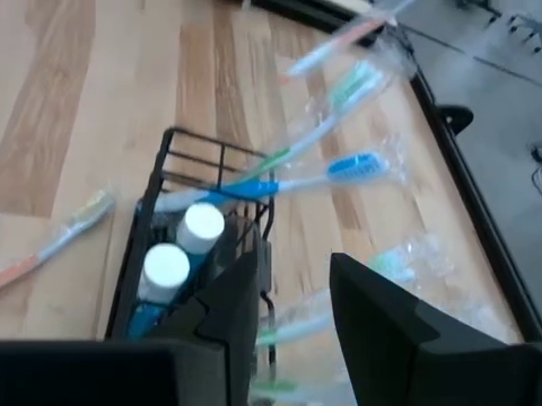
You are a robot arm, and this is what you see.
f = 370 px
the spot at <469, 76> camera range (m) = 3.385
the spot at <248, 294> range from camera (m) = 0.081
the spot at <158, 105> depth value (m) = 0.367
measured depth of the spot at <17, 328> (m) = 0.220
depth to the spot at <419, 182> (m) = 0.496
